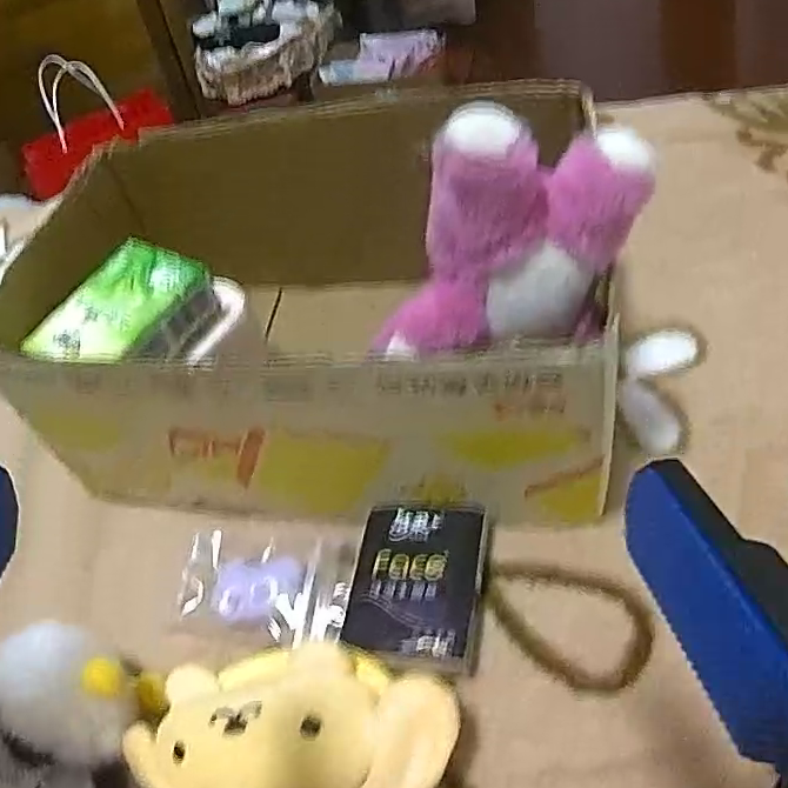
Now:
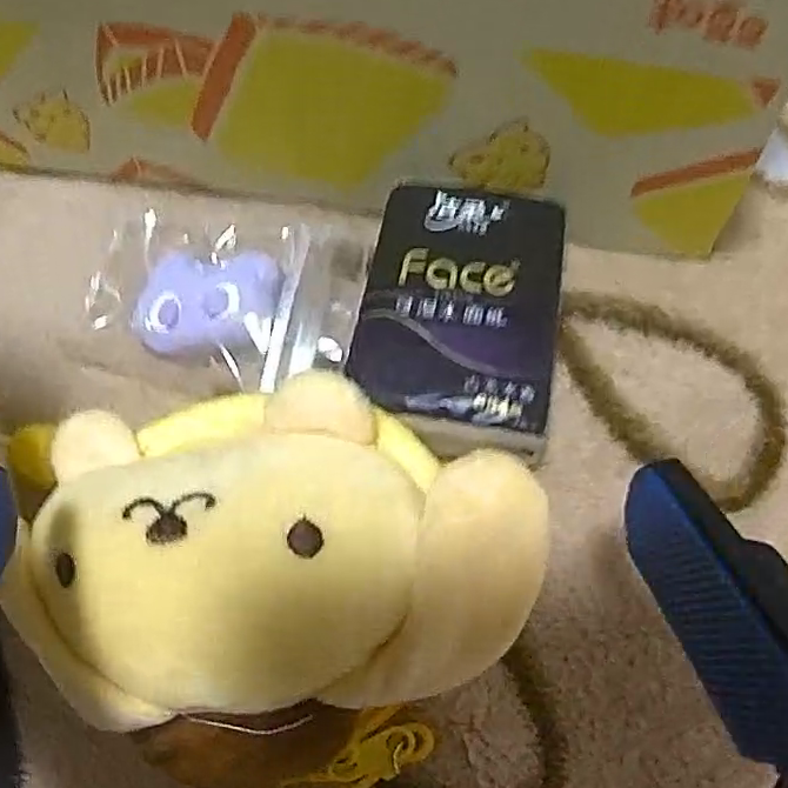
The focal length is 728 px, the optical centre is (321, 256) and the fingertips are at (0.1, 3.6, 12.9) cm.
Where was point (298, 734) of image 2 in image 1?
out of view
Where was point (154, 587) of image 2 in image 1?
[229, 758]
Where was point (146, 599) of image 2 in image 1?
[224, 765]
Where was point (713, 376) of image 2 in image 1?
[599, 606]
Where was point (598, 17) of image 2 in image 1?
[460, 416]
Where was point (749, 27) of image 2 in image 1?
[555, 407]
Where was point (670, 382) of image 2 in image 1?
[566, 615]
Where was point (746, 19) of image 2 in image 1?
[551, 404]
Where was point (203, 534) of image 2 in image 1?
[255, 727]
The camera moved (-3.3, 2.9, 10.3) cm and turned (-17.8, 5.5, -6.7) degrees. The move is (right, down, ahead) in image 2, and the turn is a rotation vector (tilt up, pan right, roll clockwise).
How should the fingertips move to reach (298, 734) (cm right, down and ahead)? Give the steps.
In image 1: out of view, so can't triangulate
Estimated depth ≈ 11.3 cm
Right of the camera ≈ -0.4 cm
Down from the camera ≈ 8.8 cm
Offset = (right, down, depth) - fingertips = (-0.4, 8.8, 11.3) - (0.1, 3.6, 12.9) = (-0.5, 5.2, -1.6) cm
Between the fingers? no
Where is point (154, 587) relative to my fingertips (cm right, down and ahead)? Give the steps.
In image 1: (229, 758)
Lens distortion: too large to triangulate
Estimated depth ≈ 11.4 cm
Right of the camera ≈ -2.9 cm
Down from the camera ≈ 5.7 cm
Offset = (right, down, depth) - fingertips = (-2.9, 5.7, 11.4) - (0.1, 3.6, 12.9) = (-3.0, 2.1, -1.5) cm
Between the fingers? maybe
